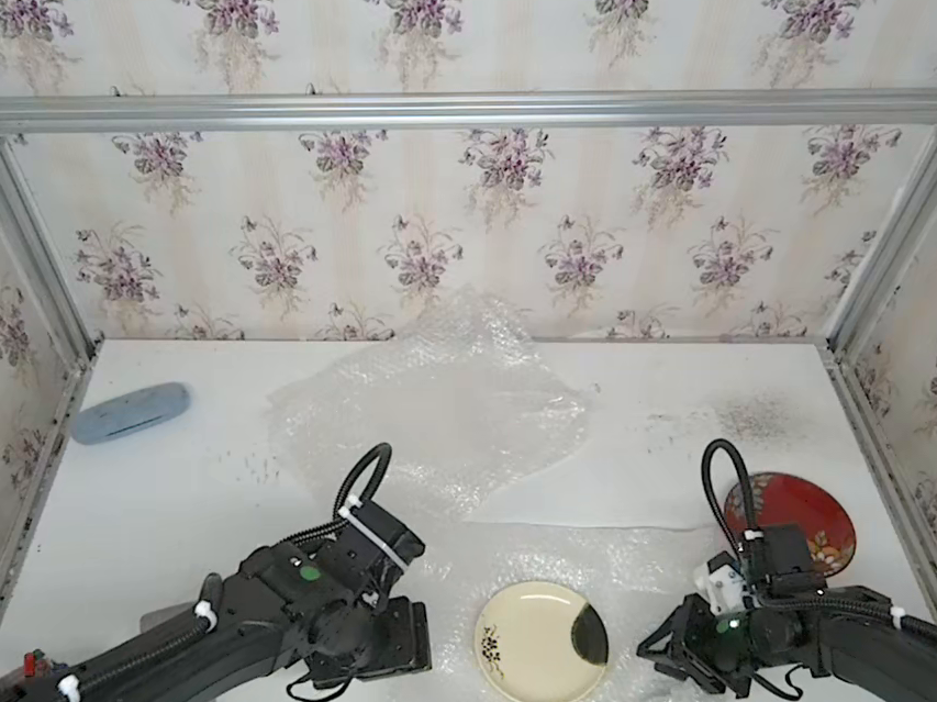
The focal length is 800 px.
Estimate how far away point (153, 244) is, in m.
1.131
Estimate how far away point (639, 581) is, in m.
0.954
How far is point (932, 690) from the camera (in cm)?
53.2
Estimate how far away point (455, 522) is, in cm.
102.4
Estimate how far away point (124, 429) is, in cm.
109.4
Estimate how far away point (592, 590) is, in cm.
95.6
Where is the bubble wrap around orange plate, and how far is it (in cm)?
(460, 392), 114.5 cm
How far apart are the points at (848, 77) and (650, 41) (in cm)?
24.7
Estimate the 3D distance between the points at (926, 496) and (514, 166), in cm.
71.7
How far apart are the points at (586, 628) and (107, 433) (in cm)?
68.0
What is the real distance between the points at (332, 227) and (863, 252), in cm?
76.4
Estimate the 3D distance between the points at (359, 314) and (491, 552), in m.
0.445
